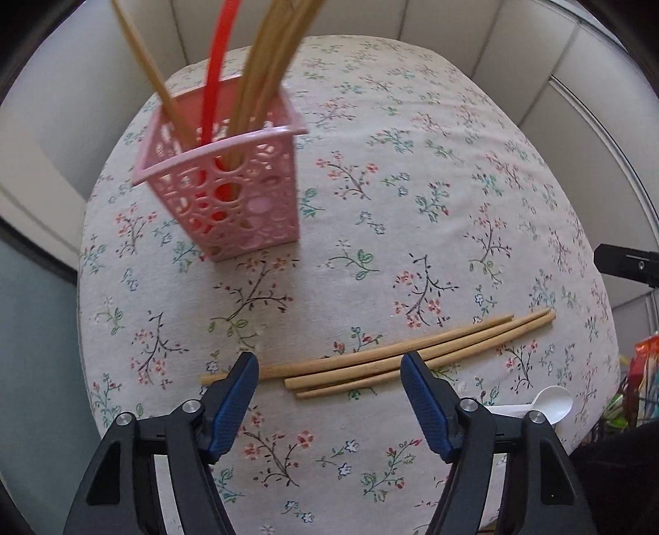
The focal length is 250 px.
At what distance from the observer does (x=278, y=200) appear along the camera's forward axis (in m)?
0.13

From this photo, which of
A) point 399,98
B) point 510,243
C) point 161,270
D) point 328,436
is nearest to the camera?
point 328,436

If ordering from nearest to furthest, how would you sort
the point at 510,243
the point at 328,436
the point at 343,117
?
the point at 328,436
the point at 510,243
the point at 343,117

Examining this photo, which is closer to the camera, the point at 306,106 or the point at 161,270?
the point at 161,270

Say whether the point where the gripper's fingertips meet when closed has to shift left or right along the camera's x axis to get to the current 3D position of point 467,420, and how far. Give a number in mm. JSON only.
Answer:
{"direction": "right", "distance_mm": 45}

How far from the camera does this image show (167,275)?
0.546 feet

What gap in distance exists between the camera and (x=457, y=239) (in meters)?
0.19

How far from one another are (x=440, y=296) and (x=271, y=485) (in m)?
0.18

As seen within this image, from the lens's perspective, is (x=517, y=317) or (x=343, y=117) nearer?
(x=517, y=317)

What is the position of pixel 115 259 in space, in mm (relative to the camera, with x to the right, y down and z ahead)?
(-192, -26, 165)

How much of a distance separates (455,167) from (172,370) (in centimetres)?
31.2

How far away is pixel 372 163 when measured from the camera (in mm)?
212

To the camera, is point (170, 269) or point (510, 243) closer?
point (170, 269)

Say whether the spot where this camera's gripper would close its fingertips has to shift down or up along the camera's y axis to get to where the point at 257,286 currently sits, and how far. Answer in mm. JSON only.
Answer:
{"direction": "up", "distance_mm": 36}

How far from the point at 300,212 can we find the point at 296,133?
0.10m

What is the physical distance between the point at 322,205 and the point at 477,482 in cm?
19.5

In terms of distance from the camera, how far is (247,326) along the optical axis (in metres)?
0.16

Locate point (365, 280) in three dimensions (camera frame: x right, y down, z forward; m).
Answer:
(0.024, -0.006, 0.176)

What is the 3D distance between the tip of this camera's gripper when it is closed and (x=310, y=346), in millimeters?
33

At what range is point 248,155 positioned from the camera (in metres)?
0.09

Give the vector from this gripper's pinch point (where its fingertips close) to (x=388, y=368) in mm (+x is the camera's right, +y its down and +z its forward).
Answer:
(37, 16, 25)

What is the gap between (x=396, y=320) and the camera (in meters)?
0.17

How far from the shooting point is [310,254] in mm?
180

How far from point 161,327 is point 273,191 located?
12.6 centimetres

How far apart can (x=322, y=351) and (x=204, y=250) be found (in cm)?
10.3

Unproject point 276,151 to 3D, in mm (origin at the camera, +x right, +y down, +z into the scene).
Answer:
(-24, -59, 96)

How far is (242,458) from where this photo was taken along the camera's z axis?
5.22 inches
